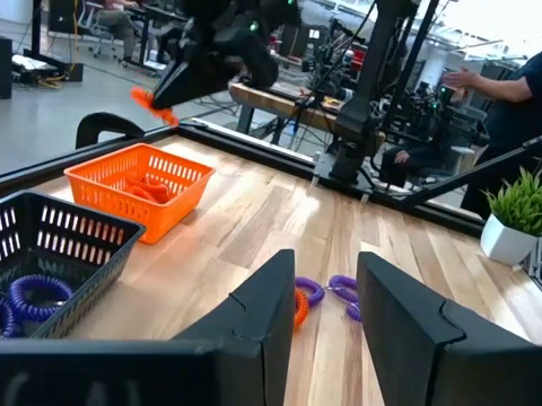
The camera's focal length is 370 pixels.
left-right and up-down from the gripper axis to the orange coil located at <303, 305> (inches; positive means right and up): [-0.3, -6.1]
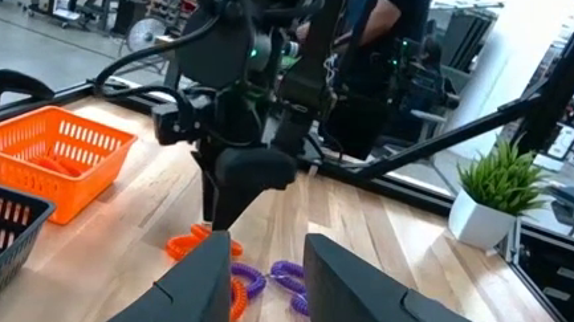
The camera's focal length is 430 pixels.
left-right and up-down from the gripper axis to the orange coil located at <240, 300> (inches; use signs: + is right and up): [-0.3, -6.1]
